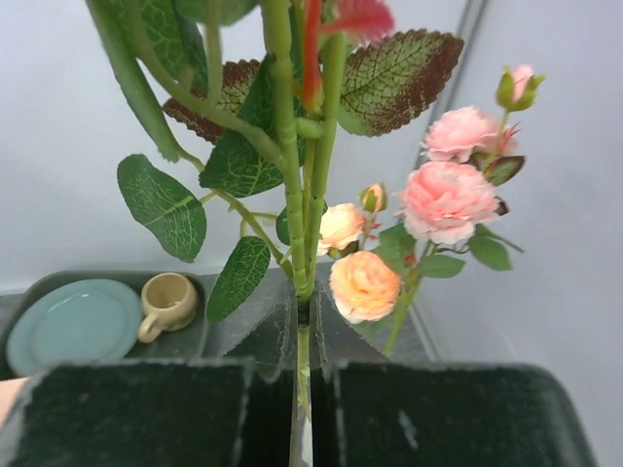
| pixel (460, 346) range from camera | 0.71 m. |
| estimated 3D distance, pixel (104, 64) to pixel (317, 177) | 0.58 m. |
| camera range to pixel (176, 329) | 0.73 m. |
| distance between pixel (47, 159) and pixel (460, 346) | 0.80 m. |
| depth to pixel (47, 159) | 0.62 m. |
| Distance (pixel (610, 153), pixel (202, 395)) | 0.51 m. |
| pixel (317, 177) observed depth | 0.10 m. |
